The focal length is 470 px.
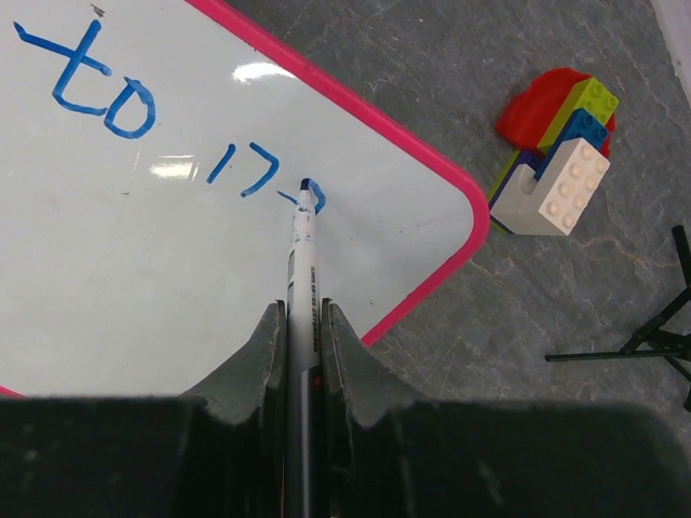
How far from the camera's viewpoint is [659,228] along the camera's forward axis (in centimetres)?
46.7

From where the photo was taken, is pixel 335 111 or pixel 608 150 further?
pixel 608 150

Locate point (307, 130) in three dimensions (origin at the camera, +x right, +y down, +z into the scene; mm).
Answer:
(-14, -46, 165)

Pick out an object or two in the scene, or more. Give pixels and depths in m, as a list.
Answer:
- marker (302, 259): 0.150 m

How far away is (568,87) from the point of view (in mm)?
388

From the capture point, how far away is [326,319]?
129 mm

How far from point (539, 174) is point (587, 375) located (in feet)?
0.693

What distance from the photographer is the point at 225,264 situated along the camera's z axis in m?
0.204

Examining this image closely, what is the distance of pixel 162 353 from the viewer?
0.804 feet

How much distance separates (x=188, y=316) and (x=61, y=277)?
6.5cm

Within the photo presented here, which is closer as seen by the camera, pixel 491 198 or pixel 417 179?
pixel 417 179

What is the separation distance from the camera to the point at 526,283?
425 millimetres

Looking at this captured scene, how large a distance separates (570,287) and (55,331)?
0.413 meters

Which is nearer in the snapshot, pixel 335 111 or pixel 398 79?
pixel 335 111

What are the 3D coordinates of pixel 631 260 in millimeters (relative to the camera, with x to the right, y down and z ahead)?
(269, 2, 459)

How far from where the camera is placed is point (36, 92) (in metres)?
0.163

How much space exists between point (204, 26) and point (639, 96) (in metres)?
0.446

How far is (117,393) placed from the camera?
27.1cm
